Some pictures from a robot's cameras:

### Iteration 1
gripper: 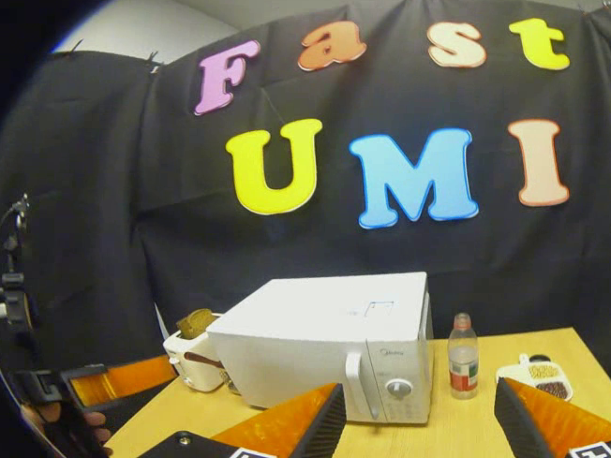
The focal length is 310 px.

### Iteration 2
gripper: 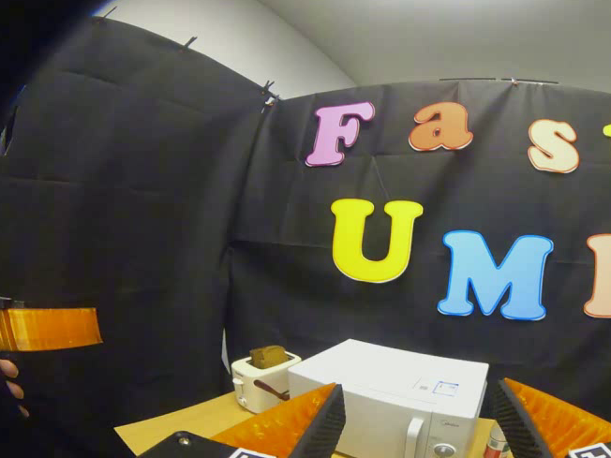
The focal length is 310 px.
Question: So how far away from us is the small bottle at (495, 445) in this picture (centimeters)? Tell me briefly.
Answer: I'd say 36 centimeters.

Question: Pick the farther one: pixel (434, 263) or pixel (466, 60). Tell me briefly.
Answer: It's pixel (466, 60).

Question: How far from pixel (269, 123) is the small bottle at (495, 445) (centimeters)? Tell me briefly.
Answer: Approximately 159 centimeters.

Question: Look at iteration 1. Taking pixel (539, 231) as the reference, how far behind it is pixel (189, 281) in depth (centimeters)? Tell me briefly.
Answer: About 42 centimeters.

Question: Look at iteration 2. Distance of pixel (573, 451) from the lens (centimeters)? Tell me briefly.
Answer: Around 4 centimeters.

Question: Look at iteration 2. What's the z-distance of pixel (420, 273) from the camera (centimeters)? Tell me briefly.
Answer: Roughly 89 centimeters from the viewpoint.

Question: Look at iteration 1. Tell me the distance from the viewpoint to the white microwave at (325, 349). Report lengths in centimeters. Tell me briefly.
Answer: That's 44 centimeters.

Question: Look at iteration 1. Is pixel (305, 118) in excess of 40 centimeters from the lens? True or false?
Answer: True

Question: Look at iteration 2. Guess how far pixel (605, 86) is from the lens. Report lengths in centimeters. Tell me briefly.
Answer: 149 centimeters, roughly.

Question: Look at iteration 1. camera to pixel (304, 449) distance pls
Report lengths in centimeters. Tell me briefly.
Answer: That's 8 centimeters.

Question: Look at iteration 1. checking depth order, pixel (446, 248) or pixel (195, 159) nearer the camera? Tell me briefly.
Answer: Pretty sure it's pixel (446, 248).

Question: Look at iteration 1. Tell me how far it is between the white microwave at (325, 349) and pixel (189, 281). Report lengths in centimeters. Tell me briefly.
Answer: I get 78 centimeters.

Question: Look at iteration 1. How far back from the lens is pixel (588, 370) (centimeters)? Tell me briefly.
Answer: Pixel (588, 370) sits about 35 centimeters away.

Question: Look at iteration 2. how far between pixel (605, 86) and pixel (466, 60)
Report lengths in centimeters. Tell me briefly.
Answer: 147 centimeters or so.

